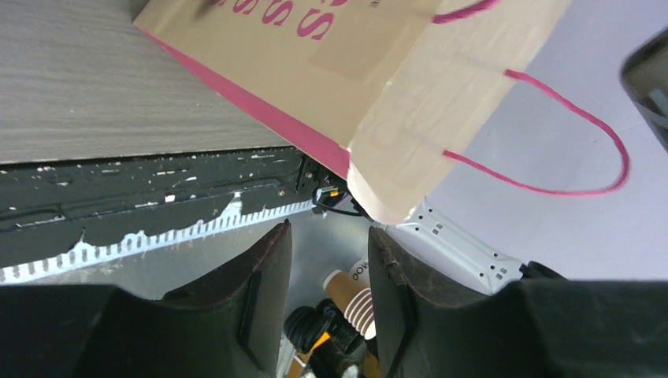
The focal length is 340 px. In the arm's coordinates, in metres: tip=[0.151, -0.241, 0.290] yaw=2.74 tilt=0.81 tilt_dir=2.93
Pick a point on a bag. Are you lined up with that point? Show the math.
Bag: at (376, 86)
Spot straight below the gripper: (102, 63)
Error right in the image ≈ 0.043 m
Error up in the image ≈ 0.049 m, ignoring height (the point only appears below the landing spot because of the viewpoint)
Image right, in the arm's axes = (cos(yaw), sin(yaw)) = (cos(2.74), sin(2.74)) = (-0.920, 0.391)
Image up, in the arm's axes = (-sin(yaw), cos(yaw)) = (-0.391, -0.920)
Move = error right × image right + error up × image up = 0.043 × (-0.920, 0.391) + 0.049 × (-0.391, -0.920) = (-0.059, -0.028) m
New position = tip + move = (0.151, -0.241) + (-0.059, -0.028) = (0.092, -0.269) m
Distance to move = √((-0.059)² + (-0.028)²) = 0.065 m
Lined up (within 0.02 m)? 0.065 ≥ 0.02, so no
